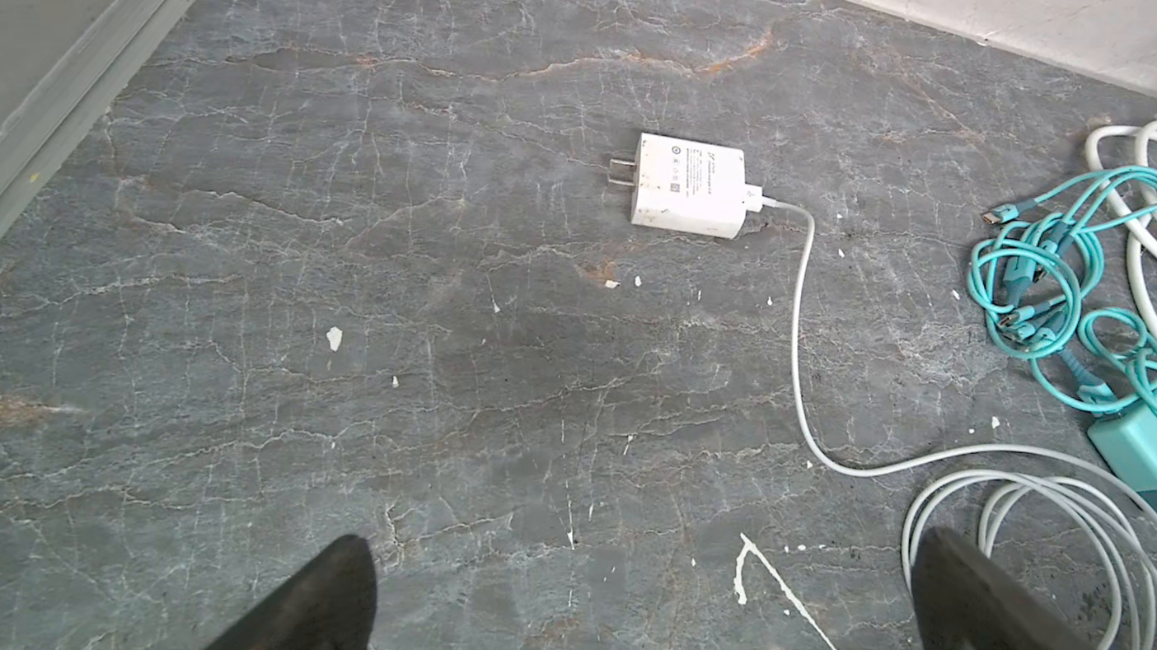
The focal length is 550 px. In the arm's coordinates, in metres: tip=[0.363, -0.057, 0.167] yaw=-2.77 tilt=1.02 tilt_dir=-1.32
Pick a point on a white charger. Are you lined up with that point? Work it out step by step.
White charger: pixel (687, 176)
Where the gripper would land, going straight down: (571, 595)
Error right in the image ≈ 0.048 m
Error up in the image ≈ 0.180 m
Image right, in the arm's axes = (cos(yaw), sin(yaw)) = (cos(-2.77), sin(-2.77)) = (-0.932, -0.363)
Image up, in the arm's axes = (-sin(yaw), cos(yaw)) = (0.363, -0.932)
Move = error right * image right + error up * image up = 0.048 * (-0.932, -0.363) + 0.180 * (0.363, -0.932) = (0.021, -0.185) m
New position = tip + move = (0.363, -0.057) + (0.021, -0.185) = (0.384, -0.242) m
Distance to move = sqrt(0.021^2 + (-0.185)^2) = 0.186 m
Lined up (within 0.02 m)? 0.186 >= 0.02, so no
